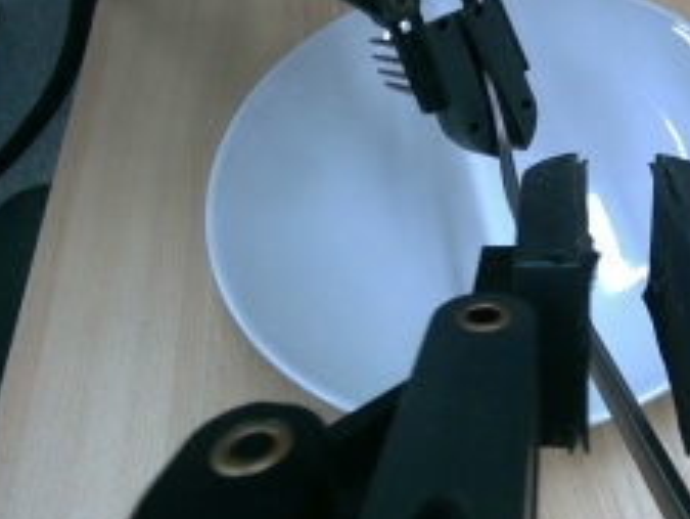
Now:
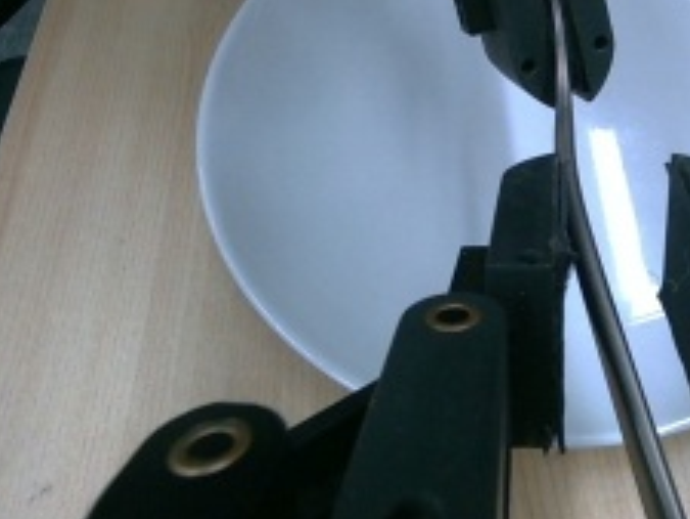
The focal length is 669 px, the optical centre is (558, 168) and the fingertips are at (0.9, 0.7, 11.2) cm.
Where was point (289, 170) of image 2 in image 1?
[287, 246]
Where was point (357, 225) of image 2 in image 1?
[352, 285]
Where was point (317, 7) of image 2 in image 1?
[299, 111]
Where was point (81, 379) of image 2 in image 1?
[121, 442]
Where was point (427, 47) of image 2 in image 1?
[395, 135]
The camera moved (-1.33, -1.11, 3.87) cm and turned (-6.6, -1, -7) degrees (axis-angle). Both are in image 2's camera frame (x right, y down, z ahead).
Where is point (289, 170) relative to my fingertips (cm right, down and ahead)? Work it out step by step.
Match in image 1: (287, 246)
Lens distortion: small
Without the rotation = (287, 246) rotated by (6.6, 1, 7) degrees = (299, 136)
Disparity in y = 136 - 170 = -34 px
Pixels from centre = 136 - 168 = -32 px
Depth = (focal length × move down - pixels from centre × move ahead) / disparity = (669 × (-1.11) - (-32) × 3.87) / (-34) = (-742.59 - (-123.84)) / (-34) = -618.75 / (-34) = 18.2 cm
Right of the camera = (x - centre x) × depth / focal length = (289 - 558) × 18.2 / 669 = -7.3 cm
Down from the camera = (y - centre y) × depth / focal length = (170 - 168) × 18.2 / 669 = 0.1 cm
Offset = (right, down, depth) - fingertips = (-7.3, 0.1, 18.2) - (0.9, 0.7, 11.2) = (-8.2, -0.6, 7.0) cm
If I closed now, would that point be between the fingertips? no
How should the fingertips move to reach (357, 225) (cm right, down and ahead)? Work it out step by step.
Match in image 1: (352, 285)
Lens distortion: small
Without the rotation = (352, 285) rotated by (6.6, 1, 7) degrees = (359, 182)
Disparity in y = 182 - 225 = -43 px
Pixels from centre = 182 - 168 = 14 px
Depth = (focal length × move down - pixels from centre × move ahead) / disparity = (669 × (-1.11) - 14 × 3.87) / (-43) = (-742.59 - 54.18) / (-43) = -796.77 / (-43) = 18.5 cm
Right of the camera = (x - centre x) × depth / focal length = (357 - 558) × 18.5 / 669 = -5.6 cm
Down from the camera = (y - centre y) × depth / focal length = (225 - 168) × 18.5 / 669 = 1.6 cm
Offset = (right, down, depth) - fingertips = (-5.6, 1.6, 18.5) - (0.9, 0.7, 11.2) = (-6.5, 0.9, 7.3) cm
If I closed now, would that point be between the fingertips? no
